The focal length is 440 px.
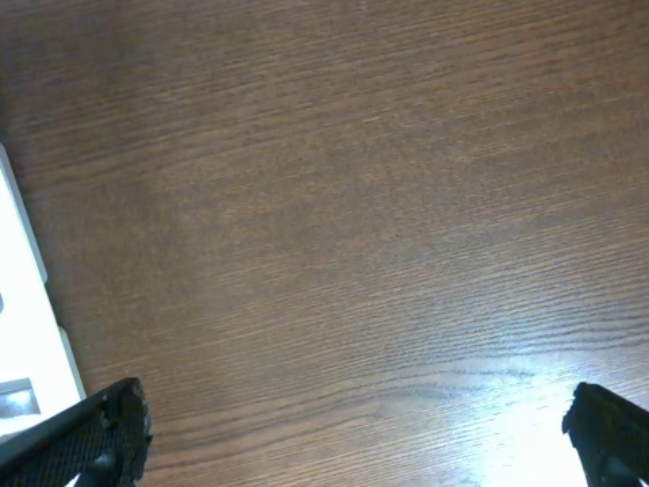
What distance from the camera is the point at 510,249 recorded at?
25.0cm

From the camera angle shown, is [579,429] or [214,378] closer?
[579,429]

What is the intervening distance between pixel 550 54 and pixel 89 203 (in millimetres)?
277

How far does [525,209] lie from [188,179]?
19.5 centimetres

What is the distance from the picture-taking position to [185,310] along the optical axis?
0.262 metres

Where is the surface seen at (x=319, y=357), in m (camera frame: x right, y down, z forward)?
(-0.002, 0.067, 0.260)

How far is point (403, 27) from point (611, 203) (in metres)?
0.159

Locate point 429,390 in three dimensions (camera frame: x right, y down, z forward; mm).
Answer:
(63, 88, 259)

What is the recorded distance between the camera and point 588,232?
9.71 inches

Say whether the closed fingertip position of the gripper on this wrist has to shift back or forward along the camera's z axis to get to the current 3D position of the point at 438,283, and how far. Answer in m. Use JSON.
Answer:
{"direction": "forward", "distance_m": 0.159}

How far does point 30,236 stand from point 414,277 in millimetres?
205

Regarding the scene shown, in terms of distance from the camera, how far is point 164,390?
0.267 m

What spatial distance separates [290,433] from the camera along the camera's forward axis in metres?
0.265

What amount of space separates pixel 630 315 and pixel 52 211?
13.59 inches

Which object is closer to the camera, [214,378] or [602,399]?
[602,399]

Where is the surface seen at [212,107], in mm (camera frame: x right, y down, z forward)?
(-62, -77, 252)

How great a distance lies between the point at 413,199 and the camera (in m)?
0.251

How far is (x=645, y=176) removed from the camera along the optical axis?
242 millimetres

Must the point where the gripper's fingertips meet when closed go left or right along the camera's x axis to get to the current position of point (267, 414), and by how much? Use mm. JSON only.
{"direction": "left", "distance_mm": 41}

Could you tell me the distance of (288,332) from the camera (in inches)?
10.24

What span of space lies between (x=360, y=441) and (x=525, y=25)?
262 millimetres

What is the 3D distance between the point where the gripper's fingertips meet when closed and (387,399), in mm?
178

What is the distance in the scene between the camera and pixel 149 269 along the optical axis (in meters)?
0.261

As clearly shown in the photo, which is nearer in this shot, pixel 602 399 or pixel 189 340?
pixel 602 399

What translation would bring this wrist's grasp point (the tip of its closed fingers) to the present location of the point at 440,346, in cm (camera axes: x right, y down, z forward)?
(6.2, 2.7, 16.2)
